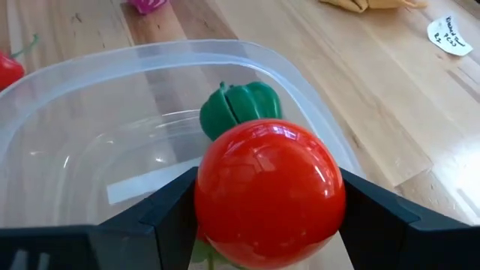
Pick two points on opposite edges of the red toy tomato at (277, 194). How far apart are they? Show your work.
Physical size ≈ 4.9 cm
Edges: (195, 194), (345, 194)
Size in pixels = 345 - 195 = 150 px
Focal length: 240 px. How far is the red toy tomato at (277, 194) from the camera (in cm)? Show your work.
Distance from the camera = focal length · physical size / size in pixels = 240 · 4.9 / 150 = 7.8 cm
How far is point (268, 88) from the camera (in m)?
0.121
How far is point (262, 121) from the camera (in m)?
0.084
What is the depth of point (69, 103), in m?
0.165
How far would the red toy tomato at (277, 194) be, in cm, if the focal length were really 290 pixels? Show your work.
Distance from the camera = focal length · physical size / size in pixels = 290 · 4.9 / 150 = 9.5 cm
